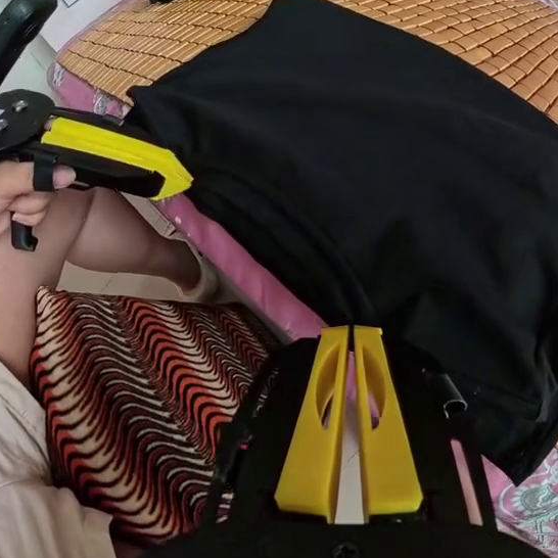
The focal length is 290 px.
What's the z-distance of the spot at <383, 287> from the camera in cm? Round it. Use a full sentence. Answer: As far as I can tell, the spot at <383, 287> is 19 cm from the camera.
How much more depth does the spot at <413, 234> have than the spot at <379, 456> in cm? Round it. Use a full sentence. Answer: The difference in camera distance, the spot at <413, 234> minus the spot at <379, 456>, is 14 cm.
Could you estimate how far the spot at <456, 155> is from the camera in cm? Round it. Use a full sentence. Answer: The z-distance from the camera to the spot at <456, 155> is 21 cm.
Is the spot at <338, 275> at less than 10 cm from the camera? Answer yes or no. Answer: no
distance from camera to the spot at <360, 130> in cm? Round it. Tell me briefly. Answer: The spot at <360, 130> is at a depth of 24 cm.
